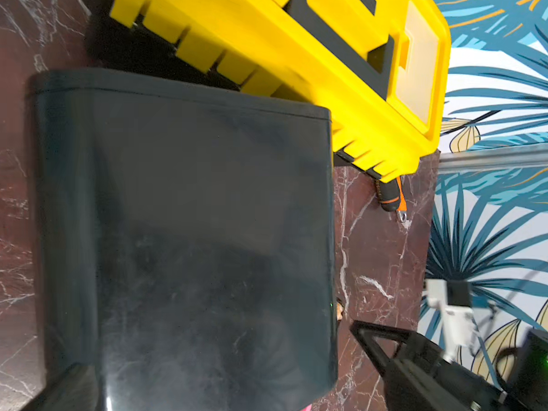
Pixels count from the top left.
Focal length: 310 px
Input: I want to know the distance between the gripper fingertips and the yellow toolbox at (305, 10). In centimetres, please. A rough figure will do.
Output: 22 cm
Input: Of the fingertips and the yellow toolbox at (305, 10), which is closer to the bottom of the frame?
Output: the fingertips
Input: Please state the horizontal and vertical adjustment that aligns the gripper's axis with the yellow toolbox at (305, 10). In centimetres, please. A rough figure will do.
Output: right 5 cm and up 10 cm
